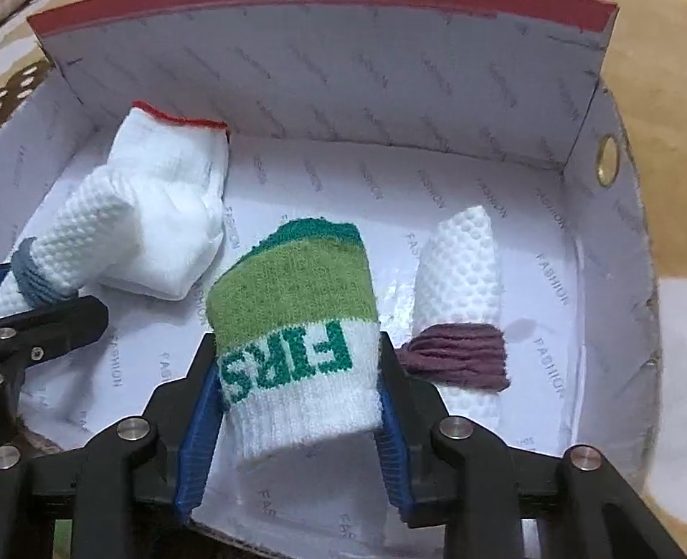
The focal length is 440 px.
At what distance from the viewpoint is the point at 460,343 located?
0.121 metres

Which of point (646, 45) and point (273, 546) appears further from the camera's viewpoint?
point (646, 45)

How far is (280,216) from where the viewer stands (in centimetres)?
18.3

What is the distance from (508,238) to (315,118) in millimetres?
102

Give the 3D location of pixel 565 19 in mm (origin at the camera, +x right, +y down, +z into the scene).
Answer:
(75, -81, 112)

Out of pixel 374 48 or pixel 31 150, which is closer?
pixel 374 48

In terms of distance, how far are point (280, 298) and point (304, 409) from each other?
2.6cm

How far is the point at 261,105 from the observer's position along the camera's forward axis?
194 millimetres

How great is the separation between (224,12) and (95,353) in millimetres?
150

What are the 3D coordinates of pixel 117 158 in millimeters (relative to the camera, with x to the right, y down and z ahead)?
(-97, -51, 167)

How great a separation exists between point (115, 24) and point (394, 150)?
0.474ft

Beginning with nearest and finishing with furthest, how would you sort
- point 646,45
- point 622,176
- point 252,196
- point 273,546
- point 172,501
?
point 172,501 → point 273,546 → point 622,176 → point 252,196 → point 646,45

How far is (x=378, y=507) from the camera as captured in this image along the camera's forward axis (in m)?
0.126

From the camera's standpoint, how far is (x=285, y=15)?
14.4 cm

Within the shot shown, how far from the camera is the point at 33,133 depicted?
0.628 feet

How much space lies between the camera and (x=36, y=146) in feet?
0.641

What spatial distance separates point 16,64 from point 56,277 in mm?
495

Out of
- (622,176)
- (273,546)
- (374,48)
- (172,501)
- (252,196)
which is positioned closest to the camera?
(172,501)

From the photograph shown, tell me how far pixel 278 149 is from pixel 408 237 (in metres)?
0.079

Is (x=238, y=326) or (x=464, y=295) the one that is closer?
(x=238, y=326)

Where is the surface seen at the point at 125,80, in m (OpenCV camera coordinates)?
(-0.114, -0.103, 0.194)

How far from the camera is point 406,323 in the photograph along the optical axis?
0.155 m

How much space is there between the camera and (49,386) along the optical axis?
156mm
